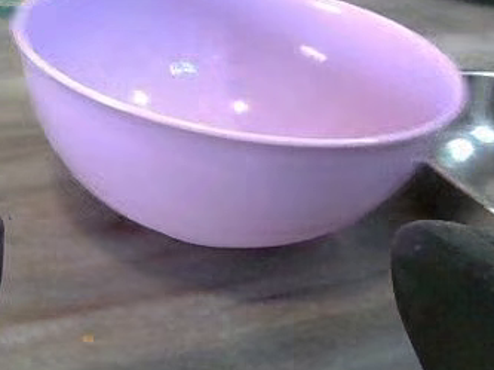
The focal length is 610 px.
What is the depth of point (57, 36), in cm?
21.8
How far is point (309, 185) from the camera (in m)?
0.150
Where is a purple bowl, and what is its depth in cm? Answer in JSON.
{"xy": [238, 113], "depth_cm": 25.2}
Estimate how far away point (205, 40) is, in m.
0.259
